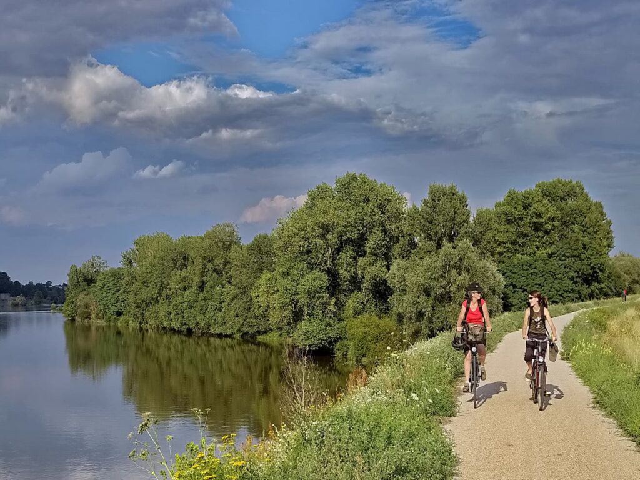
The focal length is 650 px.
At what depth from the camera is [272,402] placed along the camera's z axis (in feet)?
90.8

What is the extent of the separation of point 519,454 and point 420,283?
27.6 meters

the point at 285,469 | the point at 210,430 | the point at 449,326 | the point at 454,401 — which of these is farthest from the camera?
the point at 449,326

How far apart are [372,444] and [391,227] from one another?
35858mm

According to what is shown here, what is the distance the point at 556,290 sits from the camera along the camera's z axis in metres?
51.3

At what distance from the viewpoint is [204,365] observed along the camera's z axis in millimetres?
41656

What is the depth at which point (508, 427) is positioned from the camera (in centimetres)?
906

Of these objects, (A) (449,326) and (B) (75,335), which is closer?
(A) (449,326)

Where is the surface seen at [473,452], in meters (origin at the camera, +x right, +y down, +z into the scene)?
(1.83, 2.54, 7.73)

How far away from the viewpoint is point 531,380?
1089 centimetres

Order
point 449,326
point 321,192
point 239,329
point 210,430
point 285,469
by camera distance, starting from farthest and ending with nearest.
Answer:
point 239,329
point 321,192
point 449,326
point 210,430
point 285,469

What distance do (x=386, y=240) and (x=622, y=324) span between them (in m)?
20.7

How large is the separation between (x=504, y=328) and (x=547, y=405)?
15704 millimetres

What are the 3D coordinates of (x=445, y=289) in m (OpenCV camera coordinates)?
(6.70, 2.66, 34.72)

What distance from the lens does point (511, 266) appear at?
52.0 m

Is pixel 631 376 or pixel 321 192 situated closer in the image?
pixel 631 376

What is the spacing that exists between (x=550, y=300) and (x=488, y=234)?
14000 mm

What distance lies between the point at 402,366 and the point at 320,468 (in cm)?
630

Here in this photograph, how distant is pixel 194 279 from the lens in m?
69.4

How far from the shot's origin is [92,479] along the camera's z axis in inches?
680

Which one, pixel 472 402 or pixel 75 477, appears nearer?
pixel 472 402

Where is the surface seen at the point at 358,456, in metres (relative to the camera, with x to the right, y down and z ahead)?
(0.37, 2.11, 6.32)

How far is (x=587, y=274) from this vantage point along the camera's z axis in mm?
52344
